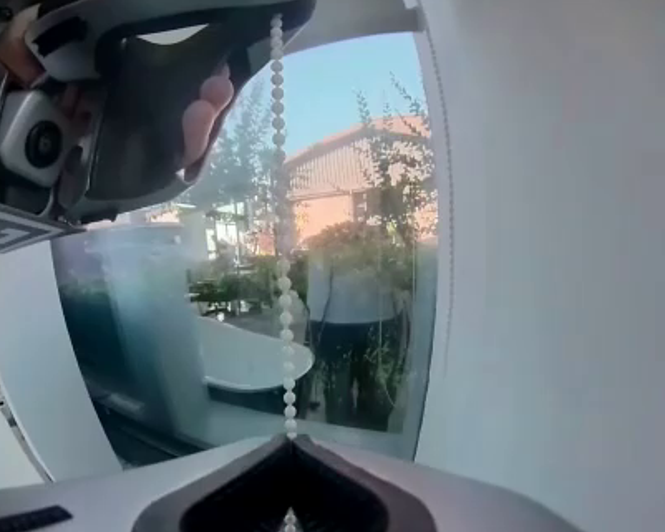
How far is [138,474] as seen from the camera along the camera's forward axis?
0.151 ft

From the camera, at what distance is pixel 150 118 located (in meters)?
0.082

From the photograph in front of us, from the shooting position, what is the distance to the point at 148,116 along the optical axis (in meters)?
0.082

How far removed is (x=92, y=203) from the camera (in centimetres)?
8.1

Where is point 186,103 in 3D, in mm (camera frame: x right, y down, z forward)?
(-56, -69, 86)

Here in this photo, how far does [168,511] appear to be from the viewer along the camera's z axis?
0.036 metres

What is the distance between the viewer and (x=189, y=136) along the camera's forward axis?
0.091m

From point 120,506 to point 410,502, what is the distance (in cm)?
7.9

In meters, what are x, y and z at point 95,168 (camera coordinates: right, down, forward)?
(-0.098, -0.047, 0.079)

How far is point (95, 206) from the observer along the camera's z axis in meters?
0.083

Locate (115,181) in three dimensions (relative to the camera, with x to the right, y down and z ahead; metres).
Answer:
(-0.089, -0.040, 0.082)

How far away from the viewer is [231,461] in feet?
0.216

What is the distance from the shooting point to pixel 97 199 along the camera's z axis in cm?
8.1

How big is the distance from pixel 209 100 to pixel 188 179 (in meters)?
0.037

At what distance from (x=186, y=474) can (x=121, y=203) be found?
0.369 ft
